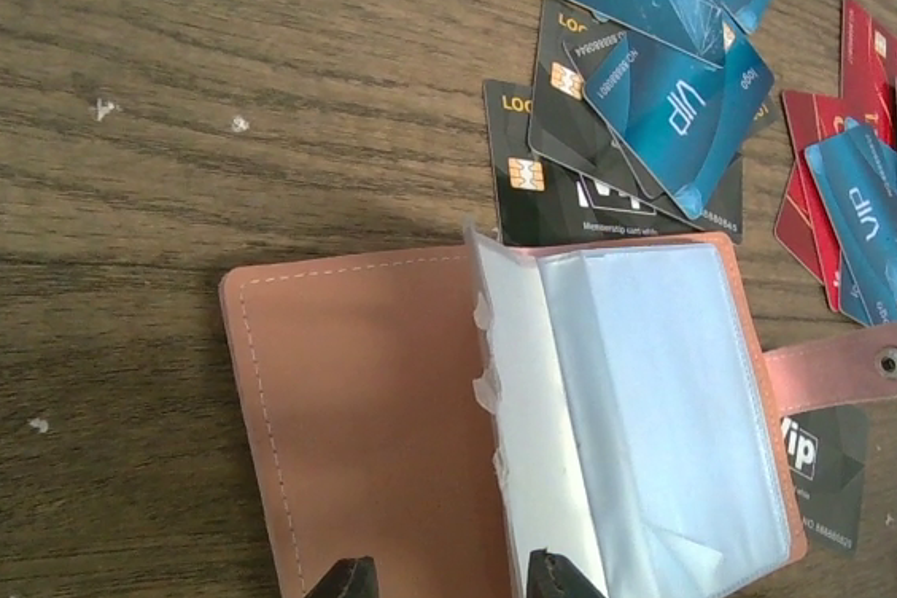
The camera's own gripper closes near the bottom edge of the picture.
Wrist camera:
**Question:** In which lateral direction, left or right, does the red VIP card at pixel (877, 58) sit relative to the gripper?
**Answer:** Right.

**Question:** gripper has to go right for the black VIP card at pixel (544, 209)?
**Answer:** Yes.

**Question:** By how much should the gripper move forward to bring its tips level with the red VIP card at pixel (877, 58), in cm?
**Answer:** 23.0 centimeters.

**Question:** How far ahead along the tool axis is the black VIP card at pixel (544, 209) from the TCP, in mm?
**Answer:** 100 millimeters.

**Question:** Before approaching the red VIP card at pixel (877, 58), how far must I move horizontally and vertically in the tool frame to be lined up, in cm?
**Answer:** Right: 18.6 centimeters, up: 8.1 centimeters.

